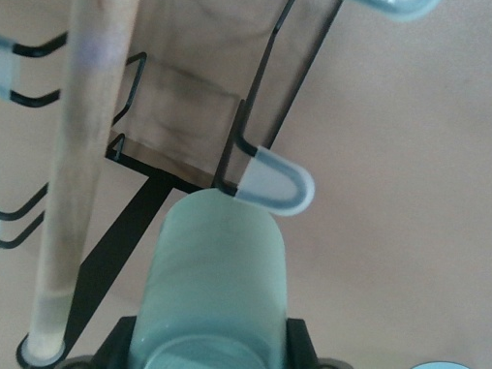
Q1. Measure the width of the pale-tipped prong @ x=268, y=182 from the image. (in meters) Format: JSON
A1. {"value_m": 0.024}

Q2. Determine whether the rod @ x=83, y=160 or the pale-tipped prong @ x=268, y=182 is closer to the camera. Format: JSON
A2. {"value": "rod"}

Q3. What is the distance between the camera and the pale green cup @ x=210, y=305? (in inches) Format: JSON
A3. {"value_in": 5.0}

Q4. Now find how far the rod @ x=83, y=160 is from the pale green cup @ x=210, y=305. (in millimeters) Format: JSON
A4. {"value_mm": 63}

